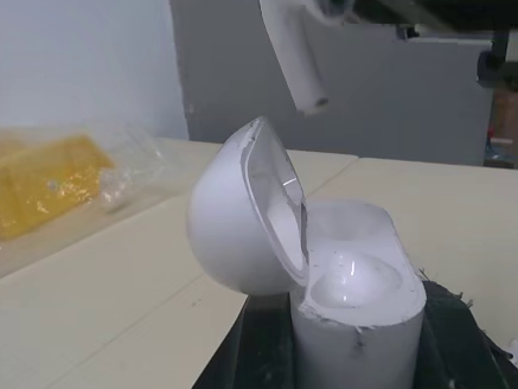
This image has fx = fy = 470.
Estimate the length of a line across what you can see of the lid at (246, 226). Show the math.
Real size ≈ 2.9 cm
Edges: (242, 128), (249, 294)
Size in the image = √((249 - 242)² + (294 - 128)²) = 166 px
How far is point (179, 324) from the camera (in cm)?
31.1
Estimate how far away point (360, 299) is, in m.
0.07
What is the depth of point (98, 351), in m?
0.29
